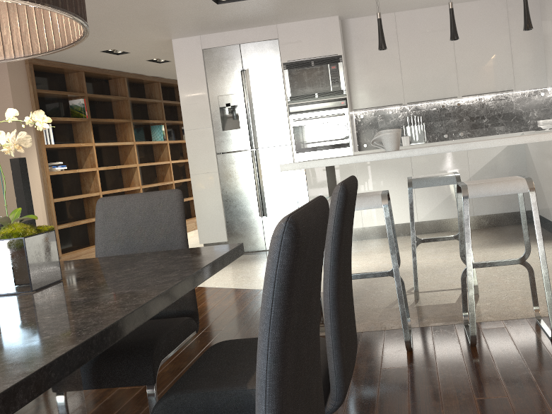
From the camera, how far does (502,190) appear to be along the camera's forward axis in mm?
2903

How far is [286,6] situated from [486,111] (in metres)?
2.69

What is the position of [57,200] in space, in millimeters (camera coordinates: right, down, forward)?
(-2546, -82, 7592)

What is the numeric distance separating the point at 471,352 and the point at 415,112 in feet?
15.5

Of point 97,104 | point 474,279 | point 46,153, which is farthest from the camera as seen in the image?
point 97,104

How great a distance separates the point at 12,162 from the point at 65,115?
3492 mm

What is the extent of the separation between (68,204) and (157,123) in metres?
2.27

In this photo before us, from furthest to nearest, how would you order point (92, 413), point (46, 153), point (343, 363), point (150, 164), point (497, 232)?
point (150, 164) → point (46, 153) → point (497, 232) → point (92, 413) → point (343, 363)

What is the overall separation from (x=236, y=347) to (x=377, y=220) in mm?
5124

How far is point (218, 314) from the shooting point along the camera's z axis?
4.43 meters

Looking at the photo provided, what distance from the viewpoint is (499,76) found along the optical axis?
667 centimetres

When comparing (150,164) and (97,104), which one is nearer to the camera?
(97,104)

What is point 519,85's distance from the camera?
6.63 metres

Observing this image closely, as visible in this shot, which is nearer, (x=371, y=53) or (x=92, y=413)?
(x=92, y=413)

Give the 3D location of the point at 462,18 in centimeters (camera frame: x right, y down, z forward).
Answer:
(207, -210, 669)

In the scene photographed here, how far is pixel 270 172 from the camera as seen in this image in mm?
7051

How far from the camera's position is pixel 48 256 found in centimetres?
183

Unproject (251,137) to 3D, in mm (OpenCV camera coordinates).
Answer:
(-266, -790, 7099)

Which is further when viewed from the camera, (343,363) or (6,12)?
(343,363)

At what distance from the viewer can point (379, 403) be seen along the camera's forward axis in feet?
8.29

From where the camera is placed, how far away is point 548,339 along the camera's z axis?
295 cm

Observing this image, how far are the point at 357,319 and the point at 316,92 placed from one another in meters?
3.65

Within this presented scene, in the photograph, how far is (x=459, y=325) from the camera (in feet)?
11.1
